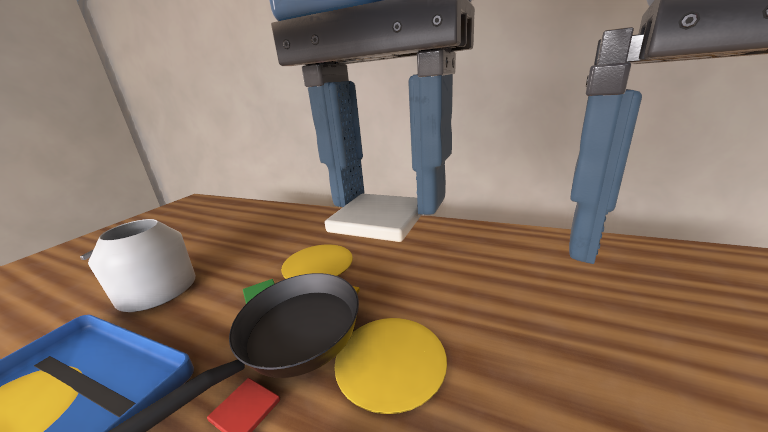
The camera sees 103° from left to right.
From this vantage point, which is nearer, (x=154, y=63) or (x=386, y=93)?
(x=386, y=93)

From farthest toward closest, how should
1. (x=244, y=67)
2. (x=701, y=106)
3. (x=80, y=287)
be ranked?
(x=244, y=67) > (x=701, y=106) > (x=80, y=287)

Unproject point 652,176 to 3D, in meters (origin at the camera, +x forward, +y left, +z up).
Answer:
(0.945, -0.831, 0.122)

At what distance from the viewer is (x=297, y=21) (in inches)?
5.92

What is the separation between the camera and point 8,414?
14.27 inches

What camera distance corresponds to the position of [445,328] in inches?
17.25

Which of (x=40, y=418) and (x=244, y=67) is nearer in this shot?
(x=40, y=418)

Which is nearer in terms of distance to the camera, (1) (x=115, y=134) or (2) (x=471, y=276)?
(2) (x=471, y=276)

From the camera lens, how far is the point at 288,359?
0.402 m

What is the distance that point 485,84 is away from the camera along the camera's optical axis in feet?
3.357

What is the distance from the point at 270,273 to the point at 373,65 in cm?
88.4

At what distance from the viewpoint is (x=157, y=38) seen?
4.929ft

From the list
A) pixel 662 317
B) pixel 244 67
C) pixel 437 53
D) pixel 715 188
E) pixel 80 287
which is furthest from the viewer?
pixel 244 67

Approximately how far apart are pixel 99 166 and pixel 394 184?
167.2cm

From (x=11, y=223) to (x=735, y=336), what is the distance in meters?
2.406

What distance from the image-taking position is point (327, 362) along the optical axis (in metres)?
0.393

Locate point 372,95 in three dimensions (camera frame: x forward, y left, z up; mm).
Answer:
(1191, 45, 470)

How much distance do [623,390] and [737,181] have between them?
964 millimetres

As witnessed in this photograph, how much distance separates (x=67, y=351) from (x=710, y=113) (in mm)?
1495

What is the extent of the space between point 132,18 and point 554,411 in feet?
7.232

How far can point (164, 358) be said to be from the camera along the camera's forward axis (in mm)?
421

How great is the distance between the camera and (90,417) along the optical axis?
1.154ft

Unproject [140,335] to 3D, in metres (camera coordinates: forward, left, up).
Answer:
(0.434, 0.346, -0.170)
